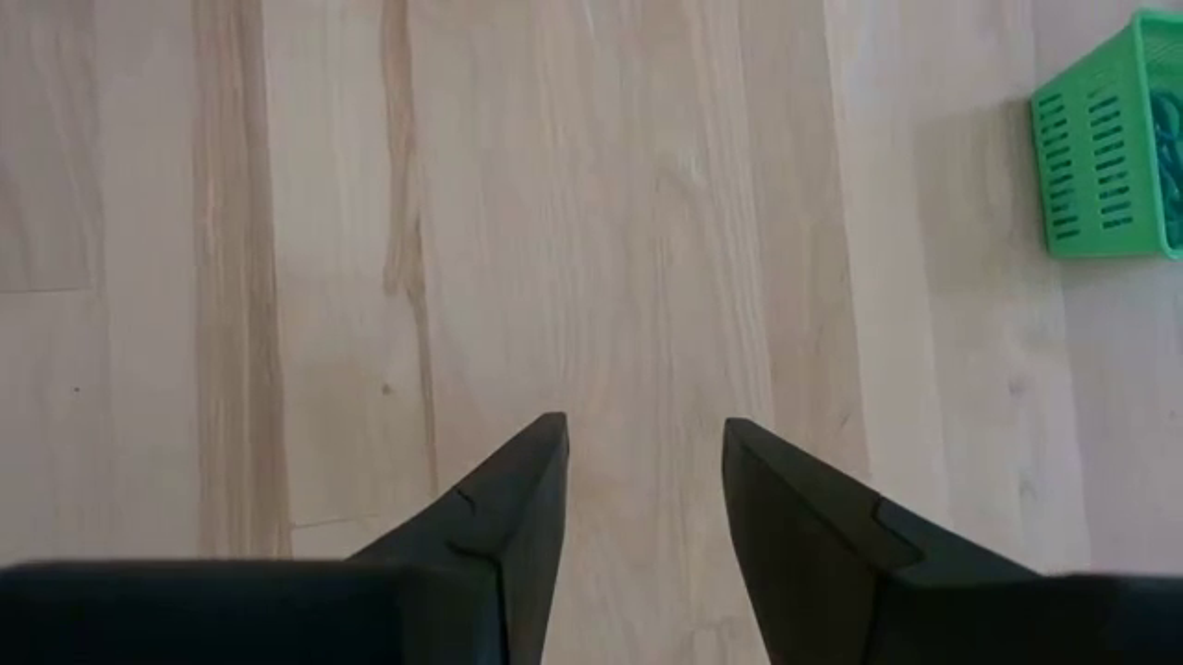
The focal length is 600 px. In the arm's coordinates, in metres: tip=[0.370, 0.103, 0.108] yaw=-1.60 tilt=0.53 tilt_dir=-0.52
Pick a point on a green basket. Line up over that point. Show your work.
Green basket: at (1091, 108)
Going straight down, the gripper lands at: (537, 419)
Gap right in the image ≈ 0.260 m
Gap up in the image ≈ 0.146 m
Image right, in the arm's axes = (cos(yaw), sin(yaw)) = (cos(-1.60), sin(-1.60)) = (-0.029, -1.000)
Image up, in the arm's axes = (-sin(yaw), cos(yaw)) = (1.000, -0.029)
Move = gap right × image right + gap up × image up = 0.260 × (-0.029, -1.000) + 0.146 × (1.000, -0.029) = (0.138, -0.264) m
Goal = tip + move = (0.370, 0.103) + (0.138, -0.264) = (0.508, -0.161) m
Distance to move = √(0.138² + (-0.264)²) = 0.298 m
Lined up already (within 0.02 m)? 0.298 ≥ 0.02, so no
